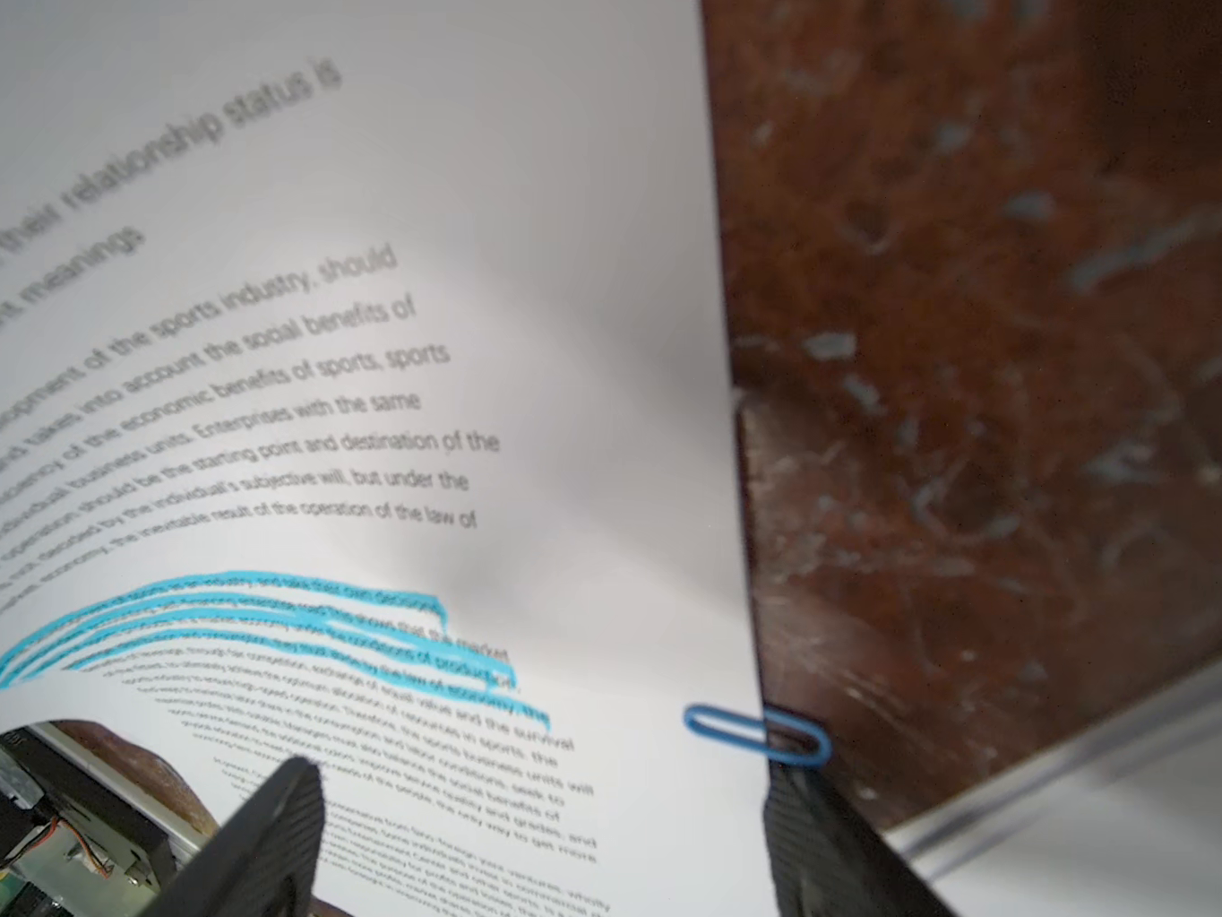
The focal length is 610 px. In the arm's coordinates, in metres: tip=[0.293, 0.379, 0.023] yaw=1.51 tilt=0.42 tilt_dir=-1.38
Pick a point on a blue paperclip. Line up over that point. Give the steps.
Blue paperclip: at (778, 721)
Spot straight below the gripper: (578, 706)
Gap right in the picture ≈ 0.030 m
Gap up in the picture ≈ 0.014 m, after correcting for the viewing angle (in raw pixels, the point is below the landing spot)
Picture right, in the arm's axes = (cos(yaw), sin(yaw)) = (cos(1.51), sin(1.51)) = (0.061, 0.998)
Picture up, in the arm's axes = (-sin(yaw), cos(yaw)) = (-0.998, 0.061)
Move = gap right · picture right + gap up · picture up = 0.030 · (0.061, 0.998) + 0.014 · (-0.998, 0.061) = (-0.012, 0.031) m
New position = tip + move = (0.293, 0.379) + (-0.012, 0.031) = (0.281, 0.410) m
Distance to move = √((-0.012)² + 0.031²) = 0.033 m
Lined up already (within 0.02 m)? 0.033 ≥ 0.02, so no
